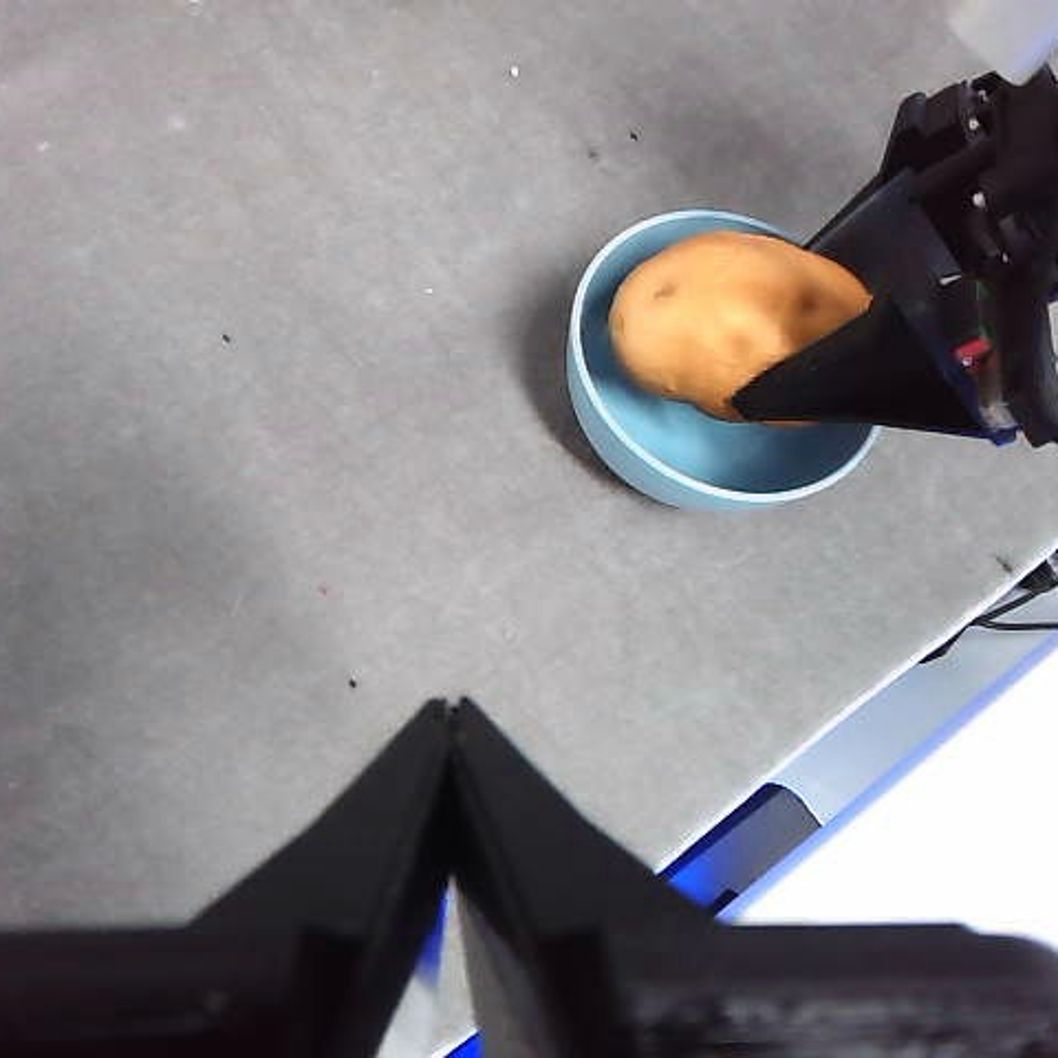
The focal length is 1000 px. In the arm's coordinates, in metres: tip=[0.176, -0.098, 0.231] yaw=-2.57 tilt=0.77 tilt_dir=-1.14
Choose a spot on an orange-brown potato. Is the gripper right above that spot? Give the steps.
Orange-brown potato: pixel (713, 309)
Going straight down, the gripper lands at: (365, 890)
Gap right in the picture ≈ 0.110 m
Gap up in the picture ≈ 0.182 m
Picture right, in the arm's axes = (cos(yaw), sin(yaw)) = (cos(-2.57), sin(-2.57)) = (-0.841, -0.541)
Picture up, in the arm's axes = (-sin(yaw), cos(yaw)) = (0.541, -0.841)
Move = gap right × picture right + gap up × picture up = 0.110 × (-0.841, -0.541) + 0.182 × (0.541, -0.841) = (0.006, -0.213) m
Goal = tip + move = (0.176, -0.098) + (0.006, -0.213) = (0.182, -0.311) m
Distance to move = √(0.006² + (-0.213)²) = 0.213 m
Lined up (within 0.02 m)? 0.213 ≥ 0.02, so no
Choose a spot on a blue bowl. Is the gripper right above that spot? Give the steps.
Blue bowl: pixel (781, 463)
Going straight down, the gripper lands at: (365, 890)
Gap right in the picture ≈ 0.151 m
Gap up in the picture ≈ 0.149 m
Picture right, in the arm's axes = (cos(yaw), sin(yaw)) = (cos(-2.57), sin(-2.57)) = (-0.841, -0.541)
Picture up, in the arm's axes = (-sin(yaw), cos(yaw)) = (0.541, -0.841)
Move = gap right × picture right + gap up × picture up = 0.151 × (-0.841, -0.541) + 0.149 × (0.541, -0.841) = (-0.046, -0.207) m
Goal = tip + move = (0.176, -0.098) + (-0.046, -0.207) = (0.130, -0.305) m
Distance to move = √((-0.046)² + (-0.207)²) = 0.212 m
Lined up (within 0.02 m)? 0.212 ≥ 0.02, so no
